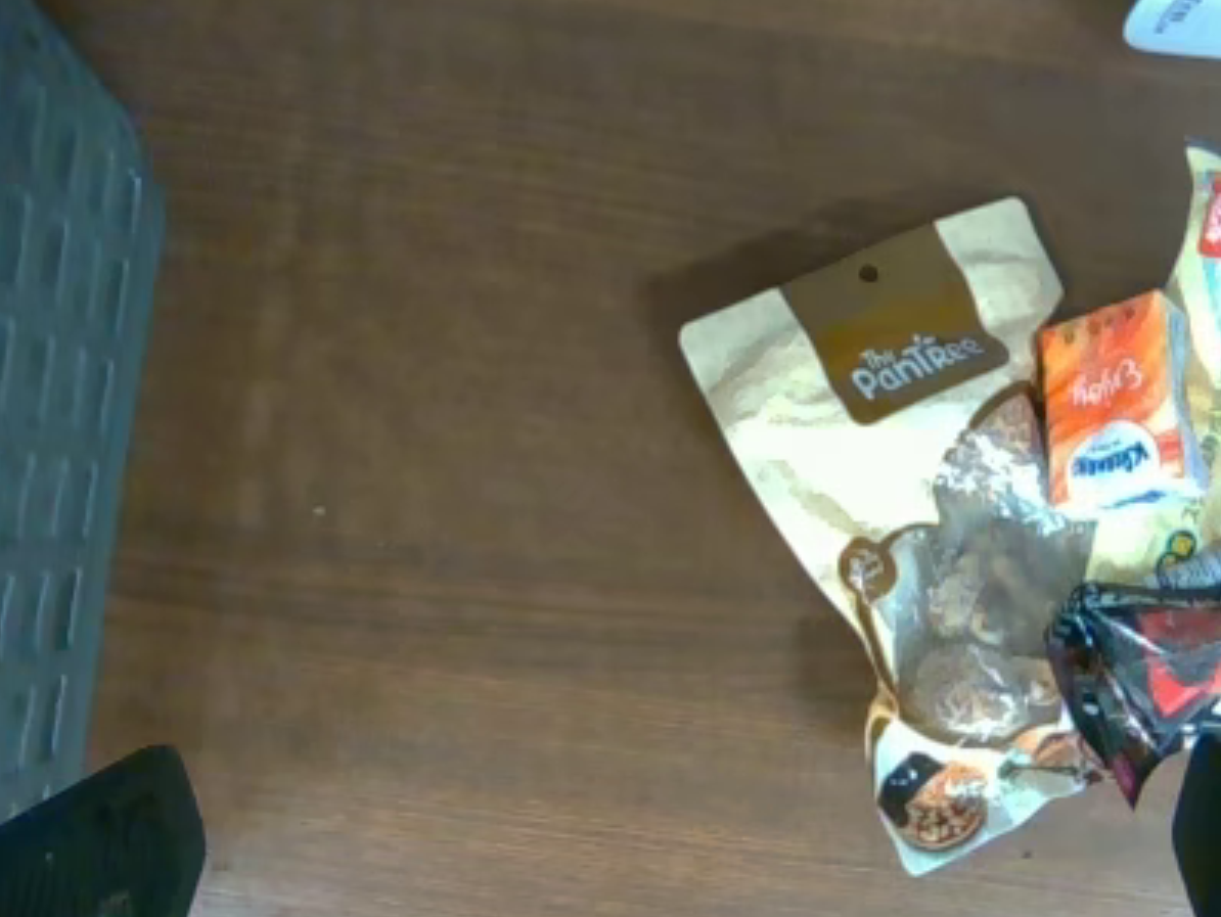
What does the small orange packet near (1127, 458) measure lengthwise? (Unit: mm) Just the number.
74
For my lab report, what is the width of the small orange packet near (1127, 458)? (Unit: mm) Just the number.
47
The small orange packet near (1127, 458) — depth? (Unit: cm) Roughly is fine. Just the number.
35
